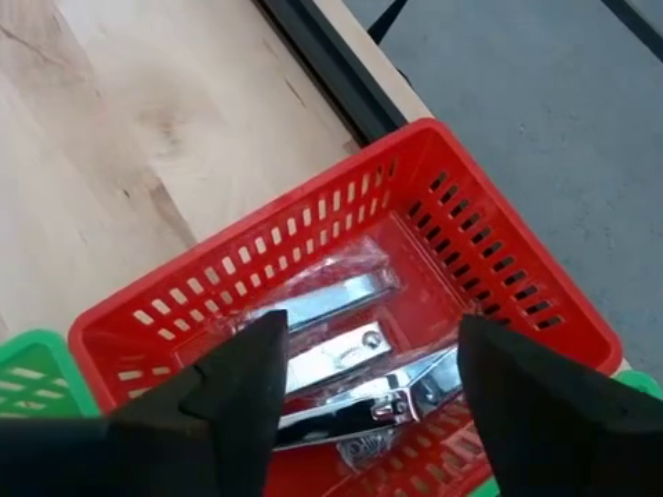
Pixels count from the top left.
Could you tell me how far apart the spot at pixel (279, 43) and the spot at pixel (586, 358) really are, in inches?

8.5 inches

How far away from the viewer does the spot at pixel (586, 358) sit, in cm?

16.0 centimetres

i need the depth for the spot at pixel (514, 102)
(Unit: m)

1.308 metres

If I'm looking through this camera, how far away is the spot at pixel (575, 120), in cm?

131.1 centimetres

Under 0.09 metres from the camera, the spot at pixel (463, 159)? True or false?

false

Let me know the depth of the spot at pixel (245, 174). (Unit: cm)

22.6 centimetres

